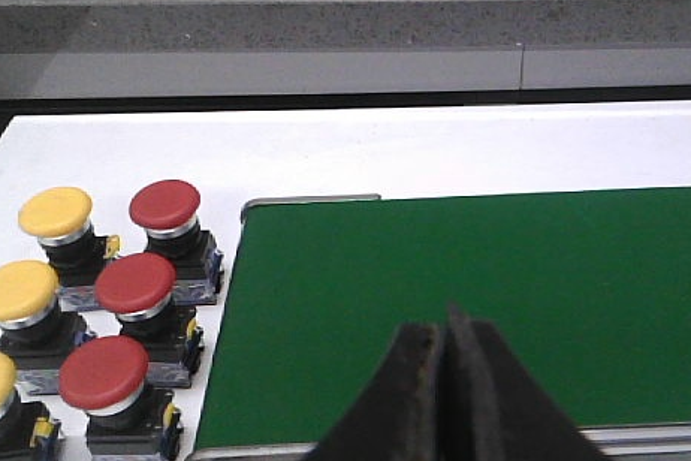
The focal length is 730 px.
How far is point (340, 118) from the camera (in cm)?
58.9
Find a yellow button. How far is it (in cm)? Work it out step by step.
Location: (56, 213)
Opposite edges: (20, 212), (90, 212)
Apparent size = 90 - 20 = 70 px
Physical size ~ 3.7 cm
Distance from the camera = focal length * physical size / apparent size = 730 * 3.7 / 70 = 38.6 cm
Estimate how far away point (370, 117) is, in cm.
59.1
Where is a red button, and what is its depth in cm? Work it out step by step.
Location: (105, 370)
Opposite edges: (60, 372), (145, 372)
Apparent size = 145 - 60 = 85 px
Physical size ~ 3.7 cm
Distance from the camera = focal length * physical size / apparent size = 730 * 3.7 / 85 = 31.8 cm
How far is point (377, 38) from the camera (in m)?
0.560
